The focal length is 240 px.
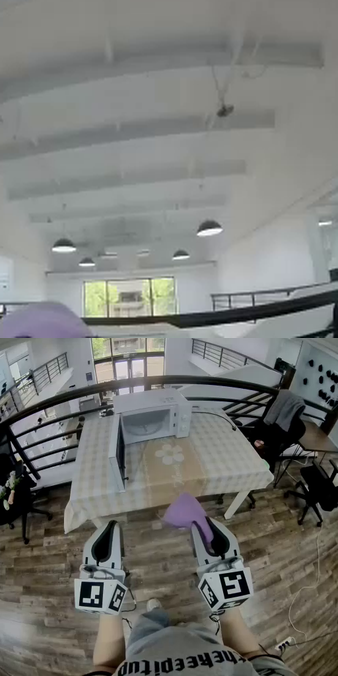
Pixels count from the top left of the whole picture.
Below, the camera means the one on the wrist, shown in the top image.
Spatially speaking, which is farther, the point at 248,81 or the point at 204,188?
the point at 204,188

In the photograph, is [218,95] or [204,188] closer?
[218,95]

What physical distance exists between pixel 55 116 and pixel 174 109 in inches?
70.84

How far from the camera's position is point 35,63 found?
244.2 cm

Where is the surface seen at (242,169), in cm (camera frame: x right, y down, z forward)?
(161.0, -0.5, 569.8)

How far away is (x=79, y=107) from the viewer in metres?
3.331

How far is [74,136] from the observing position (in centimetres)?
386.8

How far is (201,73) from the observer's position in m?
3.249

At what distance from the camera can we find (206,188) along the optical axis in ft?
20.172

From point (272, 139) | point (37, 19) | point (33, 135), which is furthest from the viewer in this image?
point (272, 139)

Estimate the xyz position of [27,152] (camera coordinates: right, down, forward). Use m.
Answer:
(-2.344, -0.379, 3.640)

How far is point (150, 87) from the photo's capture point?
337.8 cm

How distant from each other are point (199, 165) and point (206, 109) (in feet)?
5.371

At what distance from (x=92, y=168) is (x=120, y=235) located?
3062mm

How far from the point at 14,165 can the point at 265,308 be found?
4.443 metres

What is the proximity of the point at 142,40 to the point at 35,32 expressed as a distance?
115.1 cm

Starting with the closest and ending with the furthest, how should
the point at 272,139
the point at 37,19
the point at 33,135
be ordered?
the point at 37,19
the point at 33,135
the point at 272,139

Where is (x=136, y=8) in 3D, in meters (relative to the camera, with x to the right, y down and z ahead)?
(-0.193, -1.608, 2.328)

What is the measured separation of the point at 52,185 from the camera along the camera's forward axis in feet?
16.061

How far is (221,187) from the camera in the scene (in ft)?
20.353

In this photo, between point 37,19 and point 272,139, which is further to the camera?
point 272,139

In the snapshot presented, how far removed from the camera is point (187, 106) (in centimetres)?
391.5

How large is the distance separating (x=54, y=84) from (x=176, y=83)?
5.295 feet
